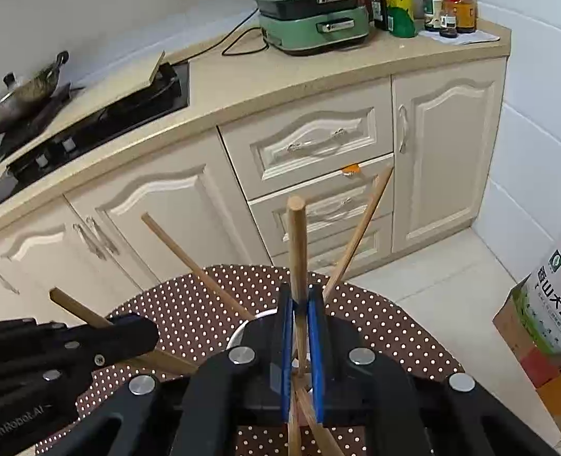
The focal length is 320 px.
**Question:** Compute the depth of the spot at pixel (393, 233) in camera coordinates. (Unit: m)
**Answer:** 1.027m, roughly.

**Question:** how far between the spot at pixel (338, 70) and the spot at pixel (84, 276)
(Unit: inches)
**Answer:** Just about 33.9in.

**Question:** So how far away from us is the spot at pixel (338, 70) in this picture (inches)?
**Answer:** Around 24.0in.

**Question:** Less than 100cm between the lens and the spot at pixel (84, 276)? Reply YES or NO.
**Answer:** YES

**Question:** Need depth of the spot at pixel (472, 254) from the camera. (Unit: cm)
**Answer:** Looks like 109.7cm.

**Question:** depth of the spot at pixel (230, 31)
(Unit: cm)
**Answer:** Its depth is about 95.5cm.

